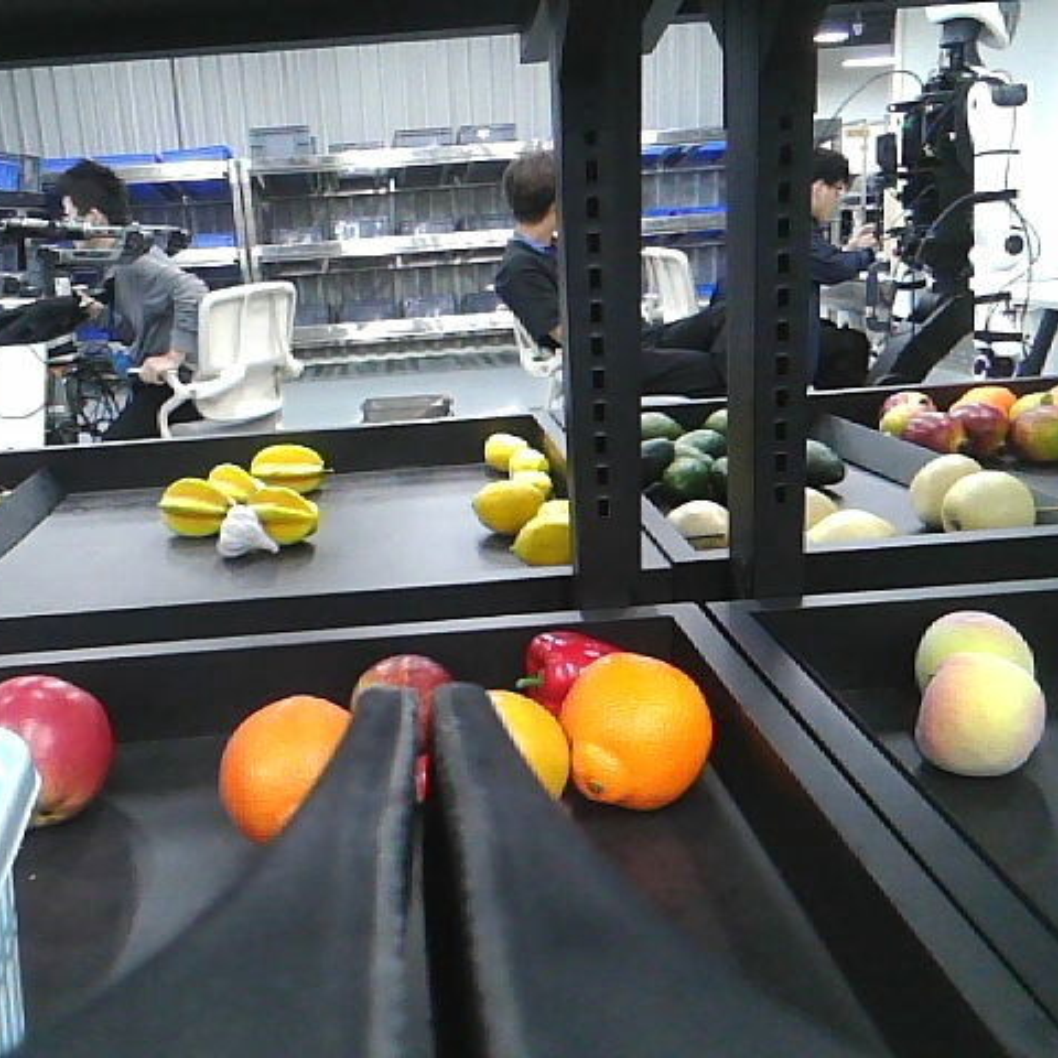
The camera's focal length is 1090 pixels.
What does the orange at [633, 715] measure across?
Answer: roughly 9.0 cm
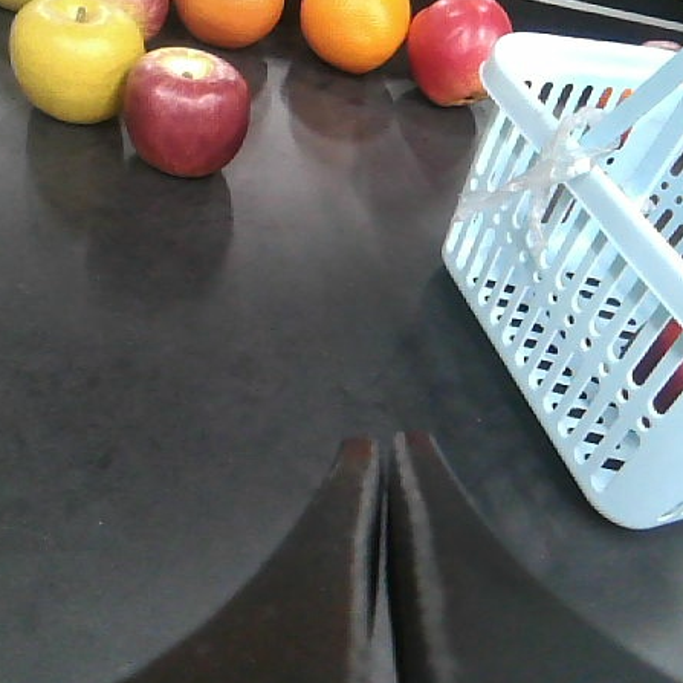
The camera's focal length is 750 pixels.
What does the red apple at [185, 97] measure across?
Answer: roughly 7.8 cm
